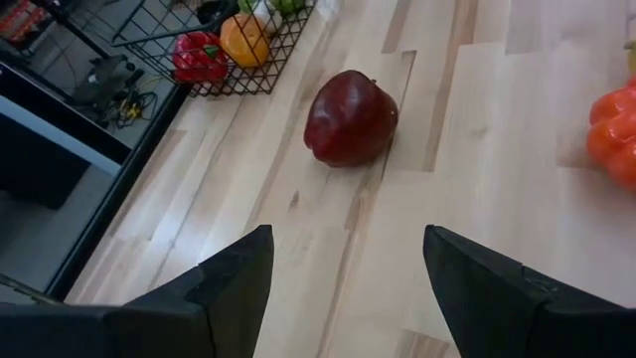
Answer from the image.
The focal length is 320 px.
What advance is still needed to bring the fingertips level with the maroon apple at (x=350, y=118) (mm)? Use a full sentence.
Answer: Looking down the gripper's axis, the fingertips are behind the maroon apple at (x=350, y=118) by 169 mm.
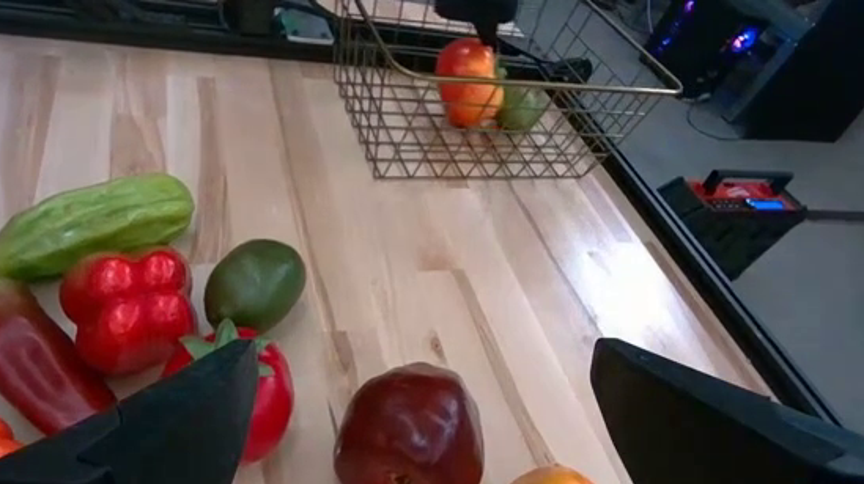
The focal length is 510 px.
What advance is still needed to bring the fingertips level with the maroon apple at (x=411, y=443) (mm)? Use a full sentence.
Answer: Looking down the gripper's axis, the fingertips are behind the maroon apple at (x=411, y=443) by 96 mm.
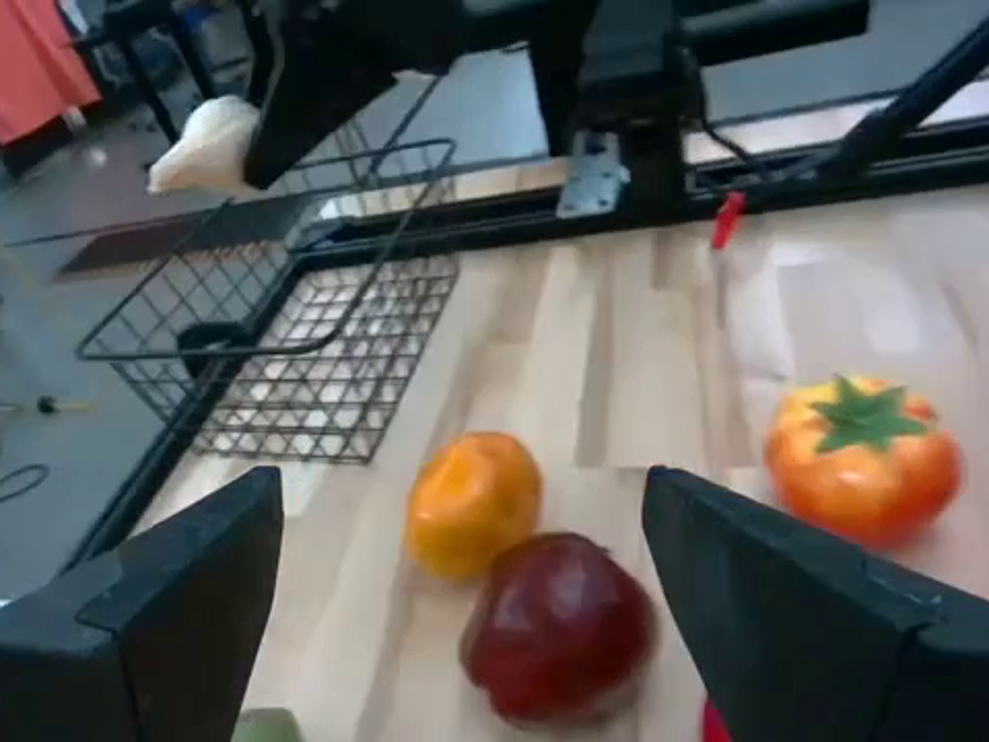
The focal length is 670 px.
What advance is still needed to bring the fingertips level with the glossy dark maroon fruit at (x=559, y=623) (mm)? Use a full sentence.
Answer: Looking down the gripper's axis, the fingertips are behind the glossy dark maroon fruit at (x=559, y=623) by 120 mm.
